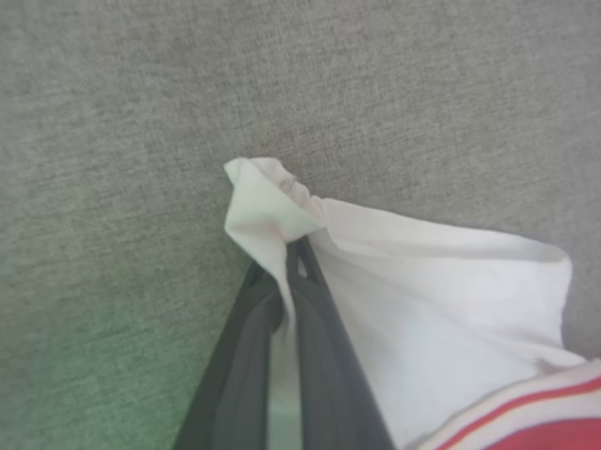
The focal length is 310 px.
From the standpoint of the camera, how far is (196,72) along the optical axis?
76 millimetres

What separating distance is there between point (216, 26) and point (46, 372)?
0.101m

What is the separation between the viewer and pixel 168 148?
0.254 ft

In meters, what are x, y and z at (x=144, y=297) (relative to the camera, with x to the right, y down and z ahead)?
(-0.041, 0.019, 0.081)

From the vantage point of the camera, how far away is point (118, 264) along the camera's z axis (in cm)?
7.8

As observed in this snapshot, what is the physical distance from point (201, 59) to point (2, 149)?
0.173ft

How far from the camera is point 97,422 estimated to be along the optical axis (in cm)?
8.2

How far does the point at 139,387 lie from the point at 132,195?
5.2 cm

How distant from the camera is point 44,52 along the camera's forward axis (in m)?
0.068

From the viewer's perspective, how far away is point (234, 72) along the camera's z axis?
0.079 meters

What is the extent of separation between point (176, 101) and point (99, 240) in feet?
0.133

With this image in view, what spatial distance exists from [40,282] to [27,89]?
0.155 feet

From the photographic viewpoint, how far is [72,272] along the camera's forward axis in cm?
7.6

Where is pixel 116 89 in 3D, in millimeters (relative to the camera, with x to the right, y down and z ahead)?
(-45, -33, 73)

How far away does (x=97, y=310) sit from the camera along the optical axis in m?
0.079

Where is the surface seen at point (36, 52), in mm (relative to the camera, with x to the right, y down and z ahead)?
(-63, -41, 68)

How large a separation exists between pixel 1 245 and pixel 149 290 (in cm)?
3.7

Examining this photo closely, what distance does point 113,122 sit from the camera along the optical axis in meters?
0.074
